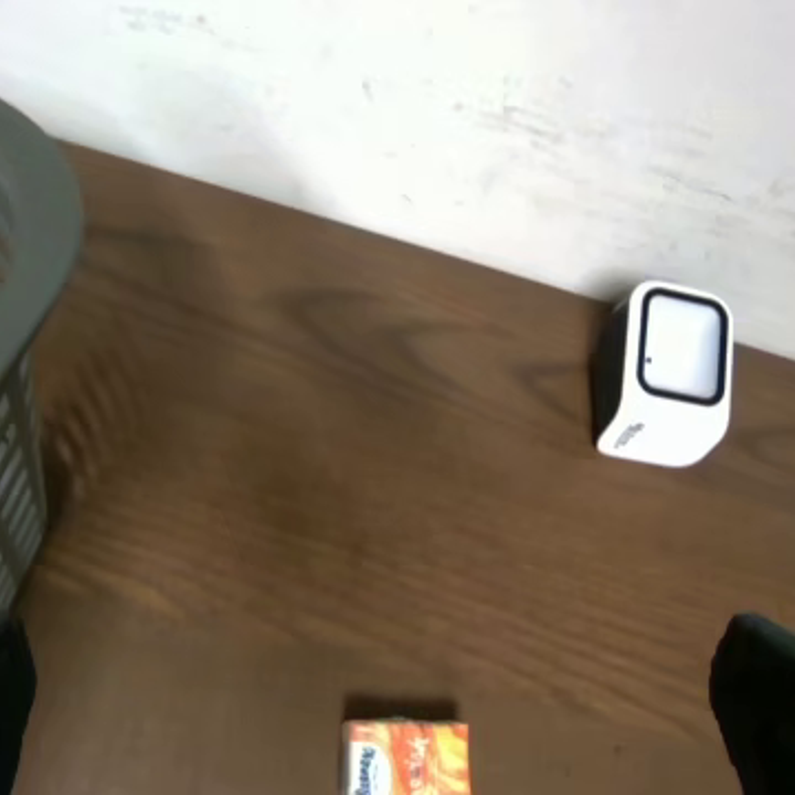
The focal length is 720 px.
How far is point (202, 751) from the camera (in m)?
0.413
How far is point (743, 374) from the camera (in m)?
0.642
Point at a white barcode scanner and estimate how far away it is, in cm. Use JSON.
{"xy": [668, 334], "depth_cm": 53.8}
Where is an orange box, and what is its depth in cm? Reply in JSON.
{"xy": [409, 754], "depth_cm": 40.6}
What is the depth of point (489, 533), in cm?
51.6
